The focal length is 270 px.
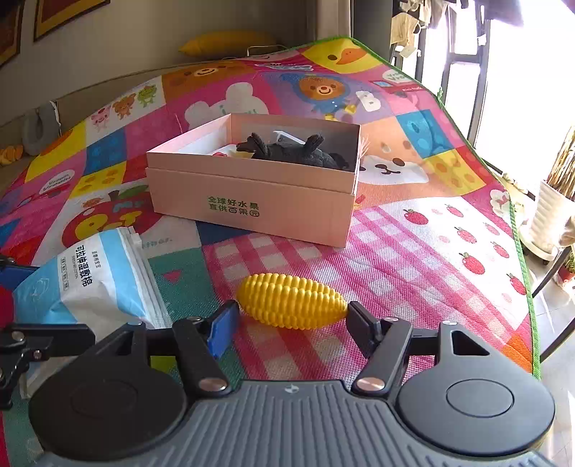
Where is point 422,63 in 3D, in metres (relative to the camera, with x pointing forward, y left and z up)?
(2.570, -1.680, 2.313)

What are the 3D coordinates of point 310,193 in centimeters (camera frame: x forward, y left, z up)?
(20.3, -1.4, 3.8)

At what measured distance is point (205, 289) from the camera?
0.599 ft

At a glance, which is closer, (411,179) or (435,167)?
(411,179)

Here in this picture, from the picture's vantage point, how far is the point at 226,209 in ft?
0.76

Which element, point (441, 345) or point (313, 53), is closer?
point (441, 345)

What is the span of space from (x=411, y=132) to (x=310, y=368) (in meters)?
0.46

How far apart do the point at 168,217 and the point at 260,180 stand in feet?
0.38

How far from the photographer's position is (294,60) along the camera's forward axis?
601mm

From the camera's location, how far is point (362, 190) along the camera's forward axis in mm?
321

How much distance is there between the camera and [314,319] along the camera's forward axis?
13.1 cm

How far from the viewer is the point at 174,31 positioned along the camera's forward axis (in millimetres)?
914

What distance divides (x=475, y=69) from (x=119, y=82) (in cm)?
288.4

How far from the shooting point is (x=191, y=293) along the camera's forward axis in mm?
178

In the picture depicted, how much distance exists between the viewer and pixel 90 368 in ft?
0.16

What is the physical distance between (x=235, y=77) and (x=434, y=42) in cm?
328.1

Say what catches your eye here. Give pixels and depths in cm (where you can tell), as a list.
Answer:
- yellow toy corn [290,299]: 13.2 cm
- colourful cartoon play mat [413,232]: 25.0 cm
- plant pot [550,219]
- black plush toy [295,151]: 22.3 cm
